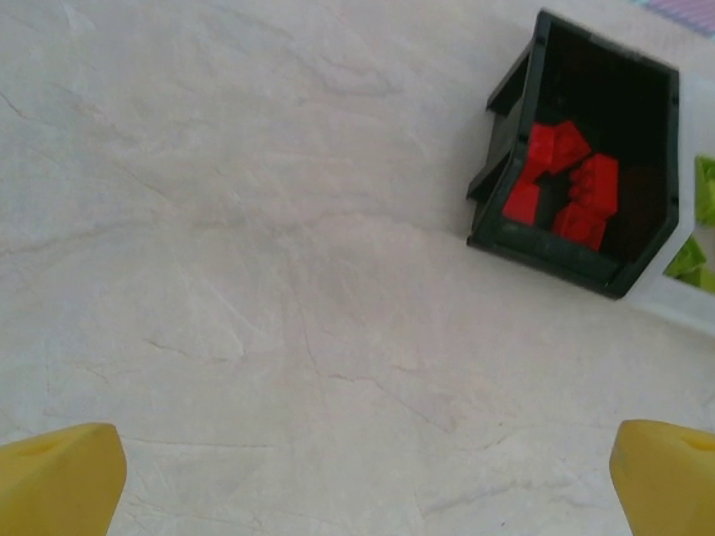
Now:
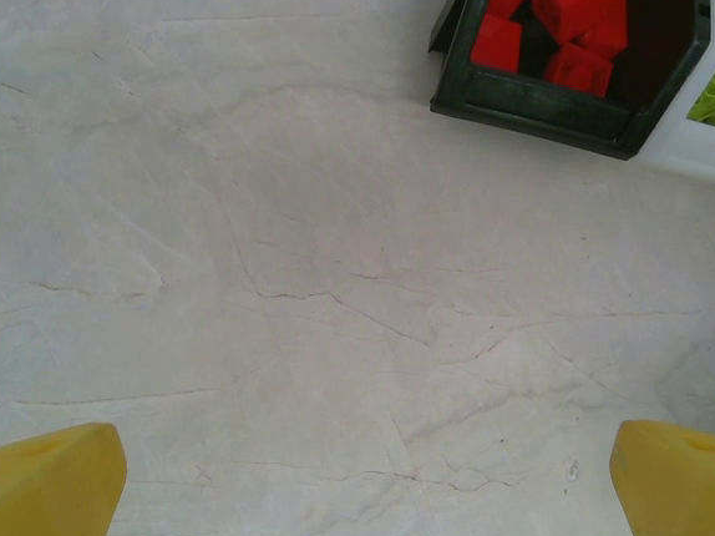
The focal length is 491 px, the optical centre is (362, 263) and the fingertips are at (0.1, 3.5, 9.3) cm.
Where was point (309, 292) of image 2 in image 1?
[357, 376]
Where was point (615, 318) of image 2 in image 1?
[602, 430]
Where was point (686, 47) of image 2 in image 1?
[661, 224]
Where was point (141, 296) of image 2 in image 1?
[226, 361]
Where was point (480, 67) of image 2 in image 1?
[508, 219]
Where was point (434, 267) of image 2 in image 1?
[457, 368]
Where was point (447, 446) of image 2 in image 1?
[457, 523]
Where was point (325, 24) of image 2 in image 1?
[390, 168]
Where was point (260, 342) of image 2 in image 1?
[315, 412]
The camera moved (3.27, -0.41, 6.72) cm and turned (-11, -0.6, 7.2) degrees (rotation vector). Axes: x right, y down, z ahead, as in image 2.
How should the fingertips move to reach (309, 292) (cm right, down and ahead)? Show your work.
In image 1: (357, 376)
Lens distortion: small
With the camera's turn undone = (357, 376) rotated by (11, 0.6, -7.2) degrees = (370, 279)
Shift in x = 370 − 309 = 61 px
Pixels from centre = 370 − 362 = 8 px
Depth = (focal length × move right − pixels from centre × move ahead) / shift = (491 × 3.27 − 8 × 6.72) / 61 = (1605.57 − 53.76) / 61 = 1551.81 / 61 = 25.4 cm
Right of the camera = (x − centre x) × depth / focal length = (309 − 362) × 25.4 / 491 = -2.7 cm
Down from the camera = (y − centre y) × depth / focal length = (292 − 263) × 25.4 / 491 = 1.5 cm
From the fingertips = (right, down, depth) − fingertips = (-2.7, 1.5, 25.4) − (0.1, 3.5, 9.3) = (-2.8, -2.0, 16.1) cm
Between the fingers? no
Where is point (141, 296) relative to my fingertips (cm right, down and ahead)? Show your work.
In image 1: (226, 361)
Lens distortion: small
With the camera's turn undone = (226, 361) rotated by (11, 0.6, -7.2) degrees = (242, 281)
Shift in x = 242 − 141 = 101 px
Pixels from centre = 242 − 362 = -120 px
Depth = (focal length × move right − pixels from centre × move ahead) / shift = (491 × 3.27 − (-120) × 6.72) / 101 = (1605.57 − (-806.4)) / 101 = 2411.97 / 101 = 23.9 cm
Right of the camera = (x − centre x) × depth / focal length = (141 − 362) × 23.9 / 491 = -10.8 cm
Down from the camera = (y − centre y) × depth / focal length = (296 − 263) × 23.9 / 491 = 1.6 cm
From the fingertips = (right, down, depth) − fingertips = (-10.8, 1.6, 23.9) − (0.1, 3.5, 9.3) = (-10.9, -1.9, 14.6) cm
Between the fingers? no
